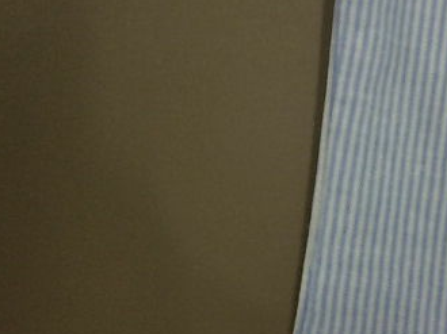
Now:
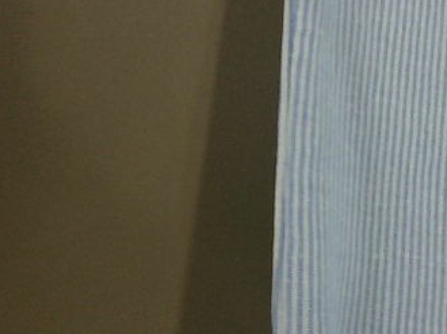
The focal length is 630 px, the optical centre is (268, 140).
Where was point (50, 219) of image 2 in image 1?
[67, 292]
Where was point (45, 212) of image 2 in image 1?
[61, 283]
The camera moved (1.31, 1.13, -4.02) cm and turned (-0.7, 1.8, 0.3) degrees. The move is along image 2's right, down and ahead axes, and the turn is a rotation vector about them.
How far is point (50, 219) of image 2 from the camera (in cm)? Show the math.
Match in image 1: (67, 292)
Lens distortion: small
With the camera's turn undone = (67, 292) rotated by (0.7, -1.8, -0.3) degrees = (46, 287)
Disparity in y = 287 − 219 = 68 px
Pixels from centre = 287 − 140 = 147 px
Depth = (focal length × move down − pixels from centre × move ahead) / disparity = (630 × 1.13 − 147 × (-4.02)) / 68 = (711.9 − (-590.94)) / 68 = 1302.84 / 68 = 19.2 cm
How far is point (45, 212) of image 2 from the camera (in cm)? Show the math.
Match in image 1: (61, 283)
Lens distortion: small
With the camera's turn undone = (61, 283) rotated by (0.7, -1.8, -0.3) degrees = (40, 278)
Disparity in y = 278 − 212 = 66 px
Pixels from centre = 278 − 140 = 138 px
Depth = (focal length × move down − pixels from centre × move ahead) / disparity = (630 × 1.13 − 138 × (-4.02)) / 66 = (711.9 − (-554.76)) / 66 = 1266.66 / 66 = 19.2 cm
